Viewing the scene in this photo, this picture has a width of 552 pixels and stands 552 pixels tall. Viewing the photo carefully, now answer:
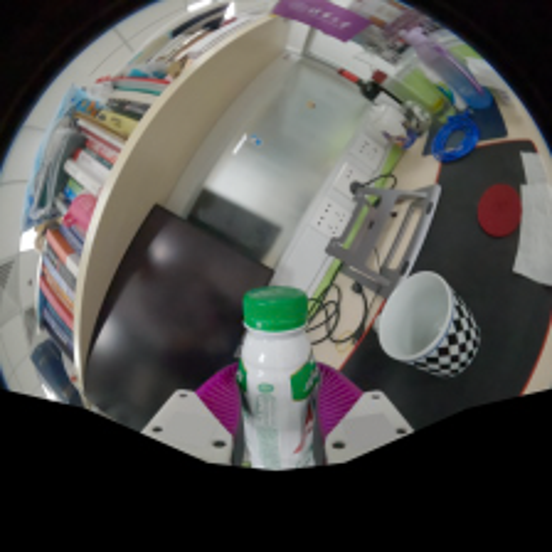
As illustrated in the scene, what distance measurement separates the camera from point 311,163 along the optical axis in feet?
1.649

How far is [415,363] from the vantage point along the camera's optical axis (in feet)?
0.448

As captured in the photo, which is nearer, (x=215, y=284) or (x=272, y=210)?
(x=215, y=284)

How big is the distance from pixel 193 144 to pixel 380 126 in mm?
465

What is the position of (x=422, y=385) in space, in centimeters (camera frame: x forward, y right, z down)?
(17.7, 16.6, 12.7)

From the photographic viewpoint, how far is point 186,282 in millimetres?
429

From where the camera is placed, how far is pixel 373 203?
477 millimetres

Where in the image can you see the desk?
(466, 250)

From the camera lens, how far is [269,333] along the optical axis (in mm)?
102

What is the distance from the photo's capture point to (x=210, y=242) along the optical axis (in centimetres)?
44.6

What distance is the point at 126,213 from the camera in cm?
32.3

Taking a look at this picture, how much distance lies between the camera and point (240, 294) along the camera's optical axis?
1.509 feet

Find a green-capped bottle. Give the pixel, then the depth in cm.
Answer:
(277, 370), 10.1 cm

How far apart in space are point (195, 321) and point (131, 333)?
6.33 inches

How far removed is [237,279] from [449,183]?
472 millimetres

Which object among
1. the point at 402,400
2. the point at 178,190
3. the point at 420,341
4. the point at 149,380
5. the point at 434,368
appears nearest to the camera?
the point at 434,368

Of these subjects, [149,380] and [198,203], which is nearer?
[149,380]

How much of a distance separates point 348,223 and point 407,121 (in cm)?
34.7

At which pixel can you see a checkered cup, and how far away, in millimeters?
[425, 321], 174 millimeters

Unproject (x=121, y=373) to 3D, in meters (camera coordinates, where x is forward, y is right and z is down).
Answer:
(0.367, -0.369, 0.234)

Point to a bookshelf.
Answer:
[99,186]
